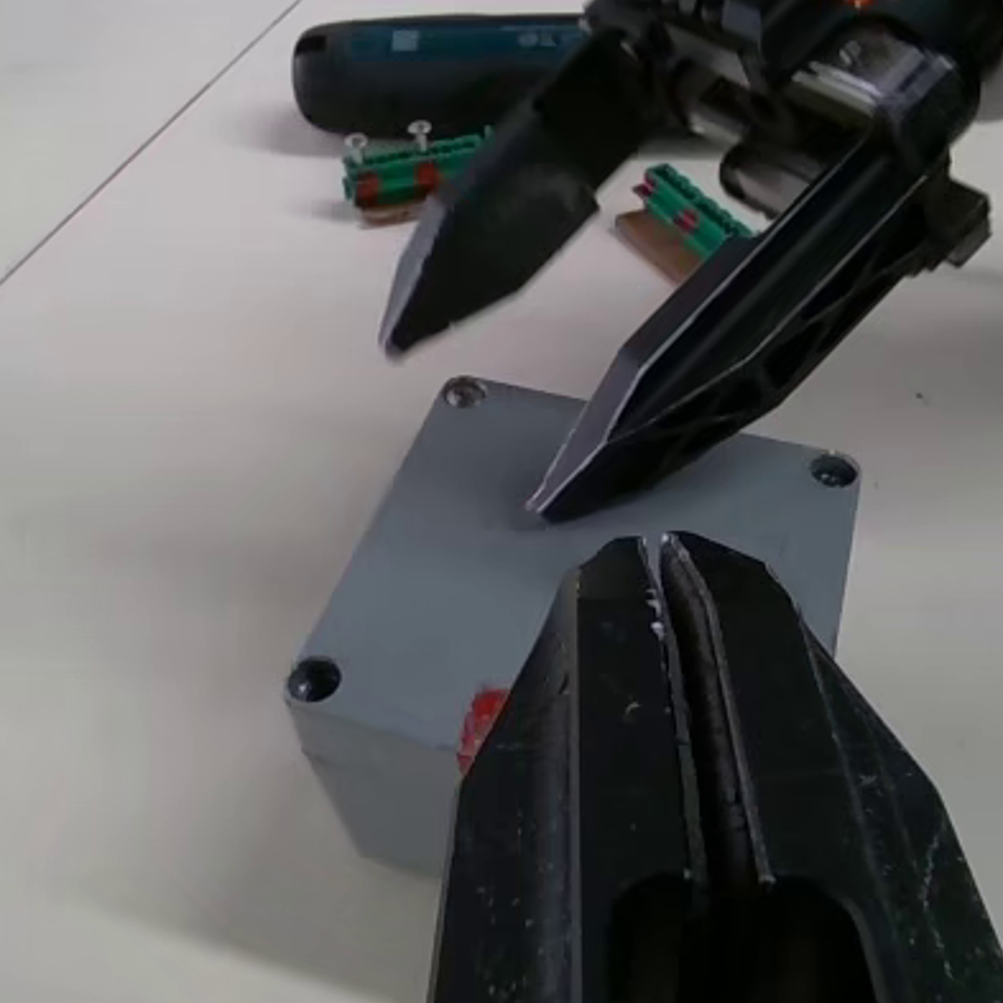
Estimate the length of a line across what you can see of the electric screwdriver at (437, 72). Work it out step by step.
Physical size: about 3.7 cm
Edges: (436, 16), (439, 136)
Size in pixels = sqrt((439 - 436)^2 + (136 - 16)^2) = 120 px
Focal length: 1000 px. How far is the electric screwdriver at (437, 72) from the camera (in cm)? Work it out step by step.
Distance = focal length * physical size / size in pixels = 1000 * 3.7 / 120 = 30.8 cm
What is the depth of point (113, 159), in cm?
33.2
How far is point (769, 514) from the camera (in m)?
0.152
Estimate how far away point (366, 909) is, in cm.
17.7
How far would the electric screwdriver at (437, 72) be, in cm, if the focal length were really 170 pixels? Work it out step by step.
Distance = focal length * physical size / size in pixels = 170 * 3.7 / 120 = 5.2 cm
